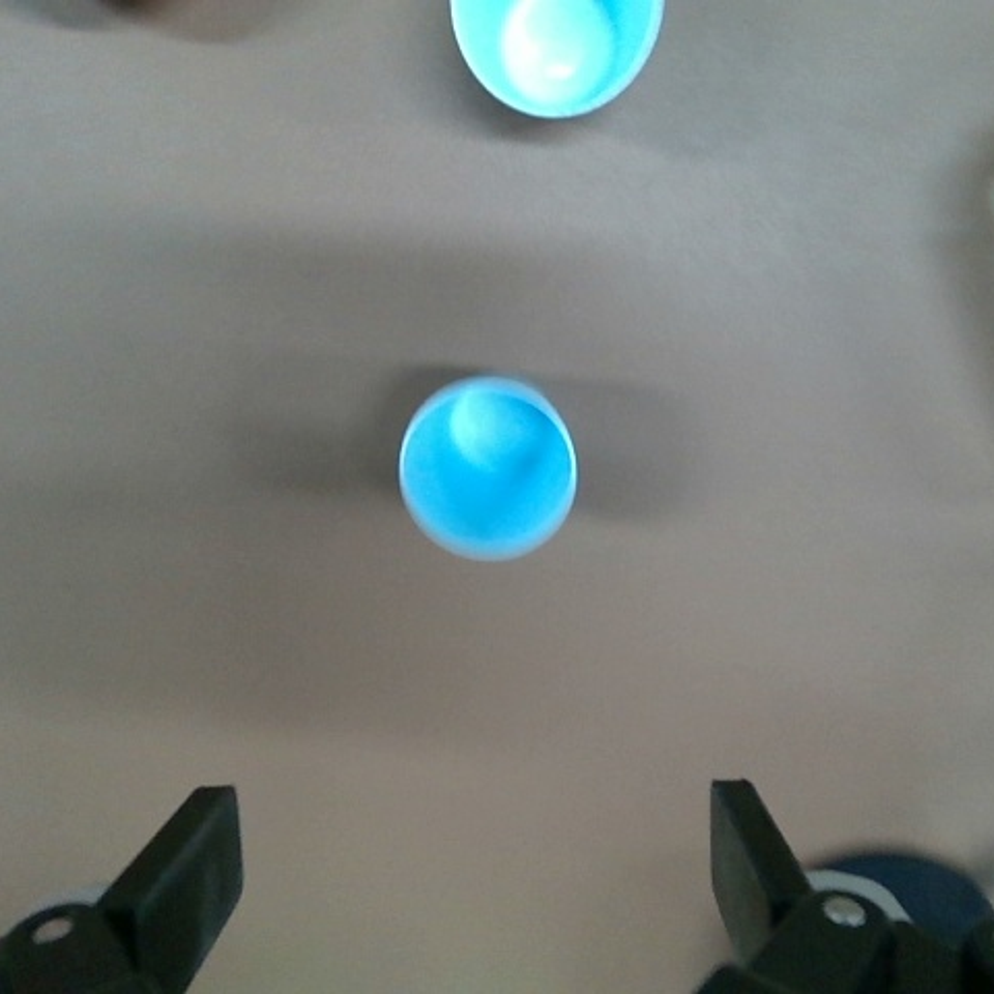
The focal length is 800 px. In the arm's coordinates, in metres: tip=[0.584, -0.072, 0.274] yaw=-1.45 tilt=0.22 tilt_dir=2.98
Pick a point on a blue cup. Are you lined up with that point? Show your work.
Blue cup: at (487, 464)
Where the gripper would land: (534, 458)
Offset right in the picture ≈ -0.025 m
Offset up in the picture ≈ -0.007 m
Picture right, in the arm's axes = (cos(yaw), sin(yaw)) = (cos(-1.45), sin(-1.45)) = (0.121, -0.993)
Picture up, in the arm's axes = (-sin(yaw), cos(yaw)) = (0.993, 0.121)
Move = offset right × picture right + offset up × picture up = -0.025 × (0.121, -0.993) + (-0.007) × (0.993, 0.121) = (-0.010, 0.024) m
Goal = tip + move = (0.584, -0.072) + (-0.010, 0.024) = (0.574, -0.048) m
Distance to move = √((-0.010)² + 0.024²) = 0.026 m
Lined up (within 0.02 m)? 0.026 ≥ 0.02, so no
